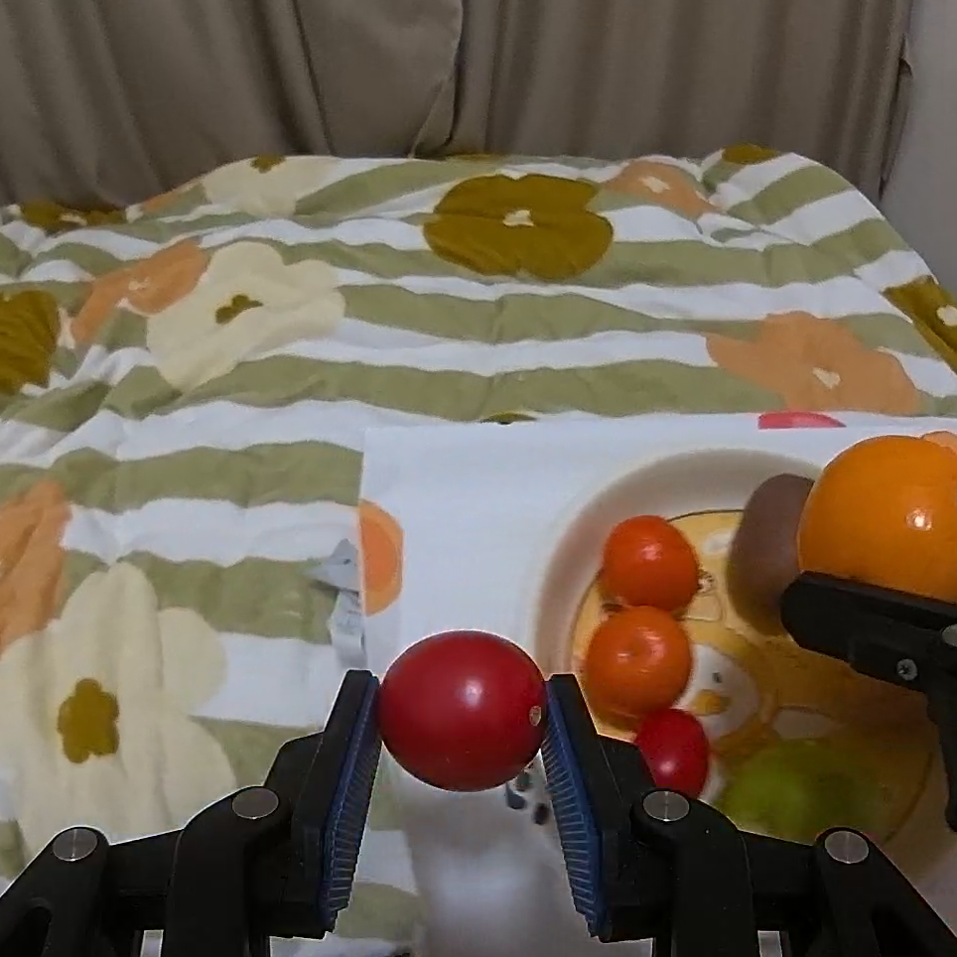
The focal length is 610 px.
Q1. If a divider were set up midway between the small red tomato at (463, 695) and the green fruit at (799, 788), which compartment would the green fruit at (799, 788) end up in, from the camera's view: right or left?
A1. right

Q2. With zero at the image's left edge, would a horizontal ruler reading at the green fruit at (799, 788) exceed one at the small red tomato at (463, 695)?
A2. yes

